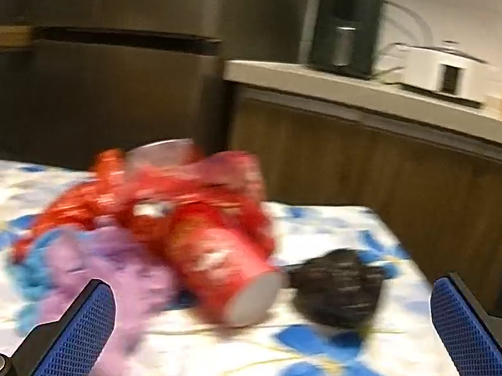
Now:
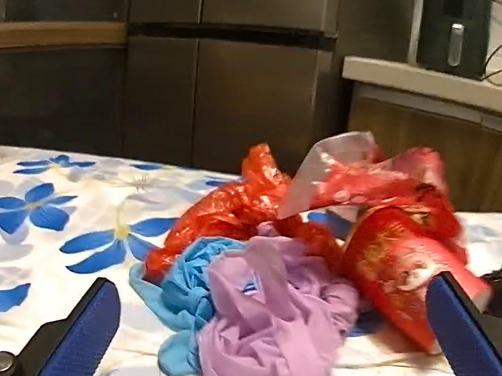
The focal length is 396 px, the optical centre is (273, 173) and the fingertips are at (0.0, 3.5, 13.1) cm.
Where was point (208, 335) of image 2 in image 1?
[47, 305]
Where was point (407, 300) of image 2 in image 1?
[201, 279]
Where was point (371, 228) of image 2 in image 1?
[179, 220]
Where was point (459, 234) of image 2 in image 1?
[268, 225]
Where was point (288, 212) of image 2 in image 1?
[119, 207]
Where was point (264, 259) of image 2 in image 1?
[96, 245]
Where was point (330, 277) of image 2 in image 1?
[152, 260]
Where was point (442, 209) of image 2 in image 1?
[255, 204]
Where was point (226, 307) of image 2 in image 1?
[58, 283]
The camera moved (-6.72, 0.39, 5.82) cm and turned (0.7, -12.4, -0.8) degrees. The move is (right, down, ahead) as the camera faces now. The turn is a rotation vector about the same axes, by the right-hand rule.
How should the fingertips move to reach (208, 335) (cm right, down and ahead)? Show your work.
Same point in image 1: (47, 305)
Lens distortion: too large to triangulate
Depth by eye ≈ 17.6 cm
Right of the camera ≈ -3.1 cm
Down from the camera ≈ 7.7 cm
Offset = (right, down, depth) − fingertips = (-3.1, 7.7, 17.6) − (0.0, 3.5, 13.1) = (-3.1, 4.2, 4.5) cm
Would closing now pinch that exact spot? no
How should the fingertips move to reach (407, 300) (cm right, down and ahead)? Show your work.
Same point in image 1: (201, 279)
Lens distortion: too large to triangulate
Depth by eye ≈ 20.3 cm
Right of the camera ≈ 7.4 cm
Down from the camera ≈ 7.1 cm
Offset = (right, down, depth) − fingertips = (7.4, 7.1, 20.3) − (0.0, 3.5, 13.1) = (7.4, 3.6, 7.2) cm
Would closing now pinch that exact spot? no
